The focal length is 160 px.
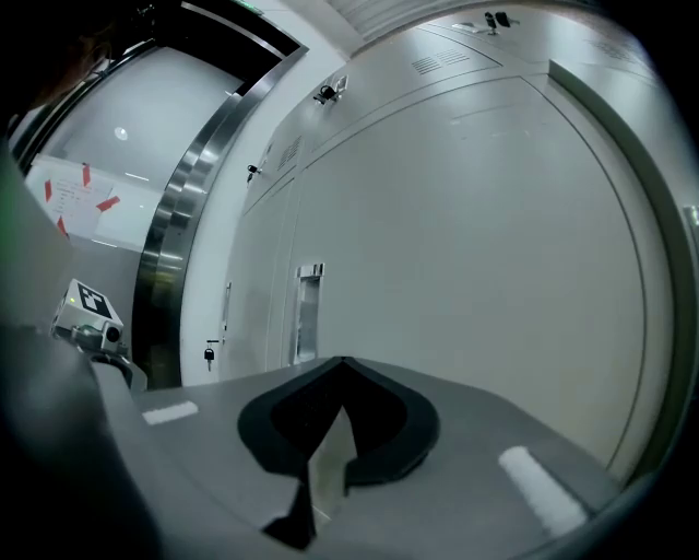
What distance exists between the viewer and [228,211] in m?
0.411

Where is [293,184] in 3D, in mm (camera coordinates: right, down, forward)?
(-83, -138, 218)

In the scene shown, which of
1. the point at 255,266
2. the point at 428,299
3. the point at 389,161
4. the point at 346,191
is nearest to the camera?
the point at 428,299

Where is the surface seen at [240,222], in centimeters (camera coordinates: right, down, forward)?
(-29.4, -15.0, 38.7)

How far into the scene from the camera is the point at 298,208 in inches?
7.44

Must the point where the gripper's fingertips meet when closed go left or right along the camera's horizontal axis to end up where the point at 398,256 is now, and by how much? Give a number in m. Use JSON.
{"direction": "right", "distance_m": 0.037}

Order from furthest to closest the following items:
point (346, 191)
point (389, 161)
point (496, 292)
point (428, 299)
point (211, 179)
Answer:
point (211, 179), point (346, 191), point (389, 161), point (428, 299), point (496, 292)

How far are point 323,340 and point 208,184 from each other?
1.744 ft

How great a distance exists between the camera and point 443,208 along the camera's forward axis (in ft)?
0.277

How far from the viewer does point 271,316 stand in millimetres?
181

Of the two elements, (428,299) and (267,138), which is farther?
(267,138)

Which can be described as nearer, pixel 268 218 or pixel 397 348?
pixel 397 348

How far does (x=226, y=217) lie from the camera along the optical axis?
1.329 feet

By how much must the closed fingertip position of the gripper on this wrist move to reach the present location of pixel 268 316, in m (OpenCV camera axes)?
(-0.092, -0.006, 0.079)

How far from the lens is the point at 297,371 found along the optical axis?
142 millimetres

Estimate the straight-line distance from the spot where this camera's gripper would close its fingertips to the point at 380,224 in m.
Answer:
0.094

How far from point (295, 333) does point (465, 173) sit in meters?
0.181

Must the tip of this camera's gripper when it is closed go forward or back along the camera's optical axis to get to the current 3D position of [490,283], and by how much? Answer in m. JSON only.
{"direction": "back", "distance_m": 0.042}

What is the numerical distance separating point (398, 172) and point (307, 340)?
6.05 inches

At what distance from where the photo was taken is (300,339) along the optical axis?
140mm

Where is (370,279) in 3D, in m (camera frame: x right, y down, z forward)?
(0.014, 0.001, 0.107)

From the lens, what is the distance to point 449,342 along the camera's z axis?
0.071 m

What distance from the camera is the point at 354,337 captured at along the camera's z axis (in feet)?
0.350

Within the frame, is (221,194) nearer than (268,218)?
No

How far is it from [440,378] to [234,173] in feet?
2.214

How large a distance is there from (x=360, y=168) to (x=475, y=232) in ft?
0.368

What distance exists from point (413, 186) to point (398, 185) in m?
0.012
